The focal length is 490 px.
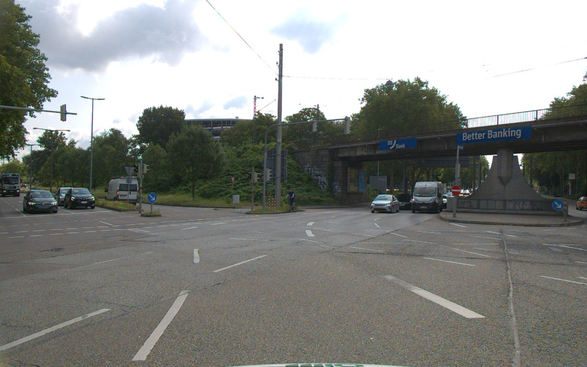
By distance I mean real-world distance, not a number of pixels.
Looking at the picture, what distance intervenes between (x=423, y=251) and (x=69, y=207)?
123 ft

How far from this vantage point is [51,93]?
117ft

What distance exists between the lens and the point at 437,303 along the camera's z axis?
7.11 meters

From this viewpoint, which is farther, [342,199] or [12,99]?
[342,199]

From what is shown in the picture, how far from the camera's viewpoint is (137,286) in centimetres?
923

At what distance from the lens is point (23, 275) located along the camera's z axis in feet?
36.9

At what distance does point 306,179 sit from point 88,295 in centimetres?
5201

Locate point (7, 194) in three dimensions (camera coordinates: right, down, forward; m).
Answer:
(-44.83, 2.11, 76.13)

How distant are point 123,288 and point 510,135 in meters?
34.8

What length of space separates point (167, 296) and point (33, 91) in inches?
1094

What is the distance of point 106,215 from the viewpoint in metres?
41.1

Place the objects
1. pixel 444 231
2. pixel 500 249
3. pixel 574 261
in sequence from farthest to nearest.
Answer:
1. pixel 444 231
2. pixel 500 249
3. pixel 574 261

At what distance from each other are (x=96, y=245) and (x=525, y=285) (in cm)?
1532

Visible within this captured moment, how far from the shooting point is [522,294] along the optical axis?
7915 millimetres

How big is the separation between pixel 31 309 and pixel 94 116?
47.9 meters

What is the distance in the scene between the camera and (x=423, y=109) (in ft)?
256

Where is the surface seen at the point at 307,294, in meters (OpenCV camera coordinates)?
(0.16, 1.78, 8.08)

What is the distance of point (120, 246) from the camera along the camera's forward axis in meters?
18.5

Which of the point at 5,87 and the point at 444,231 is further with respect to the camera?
the point at 5,87

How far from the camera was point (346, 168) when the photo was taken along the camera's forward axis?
191 ft

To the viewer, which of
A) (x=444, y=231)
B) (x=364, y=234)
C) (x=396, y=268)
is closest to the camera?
(x=396, y=268)

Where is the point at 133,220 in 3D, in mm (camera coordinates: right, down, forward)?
(-11934, 2744, 35721)
